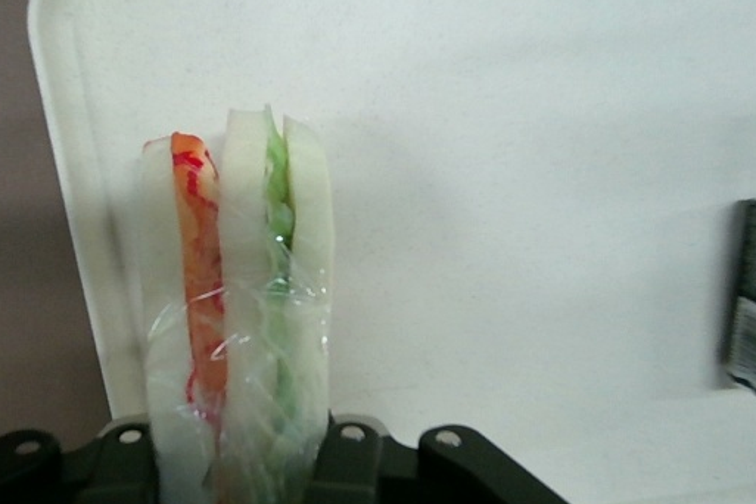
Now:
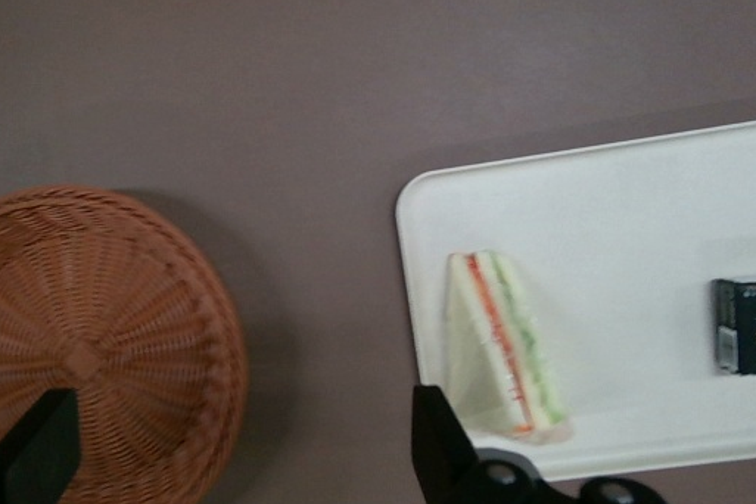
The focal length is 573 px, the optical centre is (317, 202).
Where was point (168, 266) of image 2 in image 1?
out of view
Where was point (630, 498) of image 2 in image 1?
on the gripper
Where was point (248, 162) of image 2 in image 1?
out of view
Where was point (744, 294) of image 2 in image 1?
out of view
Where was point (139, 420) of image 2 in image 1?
out of view
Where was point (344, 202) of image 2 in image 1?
out of view
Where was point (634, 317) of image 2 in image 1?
[573, 279]
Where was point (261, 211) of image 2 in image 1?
out of view
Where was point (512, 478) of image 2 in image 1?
on the gripper
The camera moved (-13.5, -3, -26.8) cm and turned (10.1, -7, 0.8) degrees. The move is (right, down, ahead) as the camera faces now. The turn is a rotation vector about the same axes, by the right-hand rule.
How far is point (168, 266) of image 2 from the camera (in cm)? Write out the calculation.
Same point in image 1: out of view, so can't triangulate
Depth ≈ 48.0 cm
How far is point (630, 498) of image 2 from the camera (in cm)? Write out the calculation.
Same point in image 1: it moves with the camera, so can't triangulate
Depth ≈ 9.3 cm
